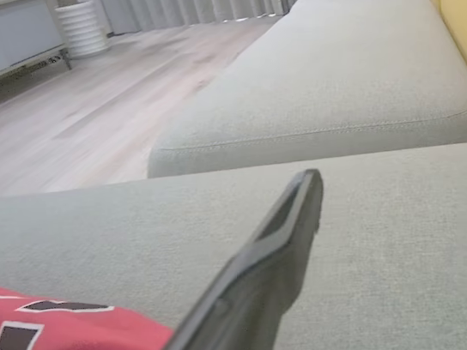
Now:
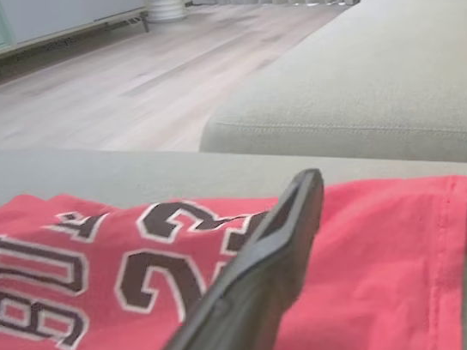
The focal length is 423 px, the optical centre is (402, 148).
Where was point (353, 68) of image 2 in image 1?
[289, 77]
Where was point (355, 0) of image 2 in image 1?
[285, 10]
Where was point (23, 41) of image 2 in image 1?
out of view
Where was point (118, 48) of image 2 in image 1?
[41, 90]
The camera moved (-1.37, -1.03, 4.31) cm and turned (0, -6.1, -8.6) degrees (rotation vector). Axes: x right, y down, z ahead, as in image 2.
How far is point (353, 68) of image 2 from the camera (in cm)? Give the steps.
In image 1: (289, 77)
Lens distortion: small
Corrected for the turn = (289, 77) rotated by (0, 6.1, 8.6) degrees = (347, 66)
Disparity in x = 347 - 353 = -6 px, too small to triangulate
Depth by eye ≈ 73.6 cm
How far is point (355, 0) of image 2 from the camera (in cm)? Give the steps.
In image 1: (285, 10)
Lens distortion: small
Corrected for the turn = (285, 10) rotated by (0, 6.1, 8.6) degrees = (353, 1)
Disparity in x = 353 - 355 = -2 px, too small to triangulate
Depth by eye ≈ 374.0 cm
